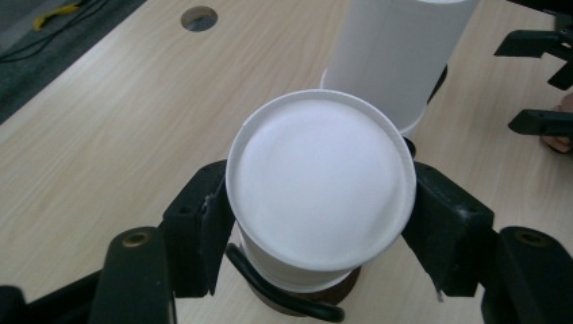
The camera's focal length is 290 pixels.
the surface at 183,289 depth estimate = 3 inches
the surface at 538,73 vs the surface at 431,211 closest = the surface at 431,211
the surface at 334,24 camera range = 15 inches
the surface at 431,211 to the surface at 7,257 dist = 14 inches
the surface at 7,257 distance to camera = 10 inches
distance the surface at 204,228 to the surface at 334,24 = 15 inches
